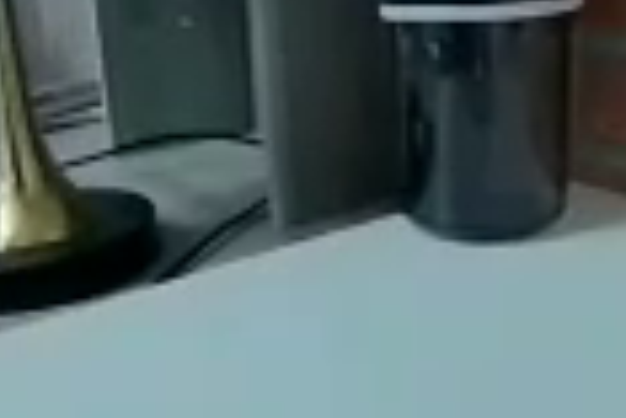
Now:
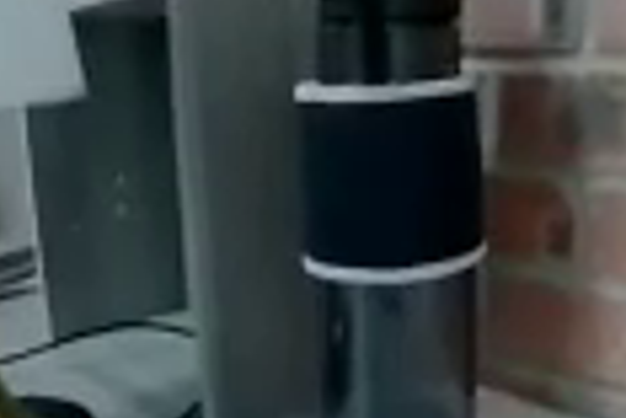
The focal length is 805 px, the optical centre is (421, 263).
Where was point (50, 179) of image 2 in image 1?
out of view
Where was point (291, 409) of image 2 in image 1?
[365, 202]
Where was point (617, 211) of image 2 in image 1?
out of view
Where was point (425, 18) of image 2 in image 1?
out of view
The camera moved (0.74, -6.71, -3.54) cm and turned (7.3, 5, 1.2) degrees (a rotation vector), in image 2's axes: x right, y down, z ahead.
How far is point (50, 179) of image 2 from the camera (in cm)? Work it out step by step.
In image 1: out of view, so can't triangulate
Depth by eye ~ 63.1 cm
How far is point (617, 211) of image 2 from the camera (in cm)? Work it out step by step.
In image 1: out of view, so can't triangulate
Depth by eye ~ 41.4 cm
